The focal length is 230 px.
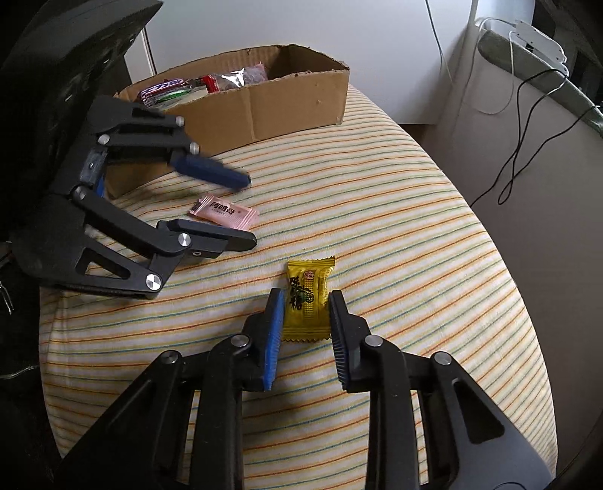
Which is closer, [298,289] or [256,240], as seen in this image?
[298,289]

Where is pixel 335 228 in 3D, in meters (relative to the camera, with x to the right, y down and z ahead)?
(0.022, -0.006, 0.151)

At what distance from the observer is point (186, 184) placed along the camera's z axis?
0.570 ft

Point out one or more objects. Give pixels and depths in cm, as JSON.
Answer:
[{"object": "rounded striped table", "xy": [414, 211], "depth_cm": 16.0}, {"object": "cardboard box", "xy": [294, 102], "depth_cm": 17.8}, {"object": "pink candy", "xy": [224, 212], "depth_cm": 15.4}, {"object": "yellow candy", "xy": [306, 302], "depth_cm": 11.3}]

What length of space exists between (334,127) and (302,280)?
172 millimetres

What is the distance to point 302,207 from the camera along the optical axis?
0.16 meters

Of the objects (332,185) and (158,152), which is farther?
(332,185)

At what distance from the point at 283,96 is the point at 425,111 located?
18.60 inches

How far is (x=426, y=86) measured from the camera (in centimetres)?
38.9

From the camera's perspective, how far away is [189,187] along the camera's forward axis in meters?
0.17

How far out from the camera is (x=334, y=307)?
103mm

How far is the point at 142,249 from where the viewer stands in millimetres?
92

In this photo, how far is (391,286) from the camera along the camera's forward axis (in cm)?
13.0

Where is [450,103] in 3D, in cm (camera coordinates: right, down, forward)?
(36.2, -33.0, 41.4)

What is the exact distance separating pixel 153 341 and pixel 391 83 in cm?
54.5

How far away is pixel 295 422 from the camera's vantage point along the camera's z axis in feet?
0.29

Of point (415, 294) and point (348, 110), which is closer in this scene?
point (415, 294)

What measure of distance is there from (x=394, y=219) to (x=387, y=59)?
1.278 ft
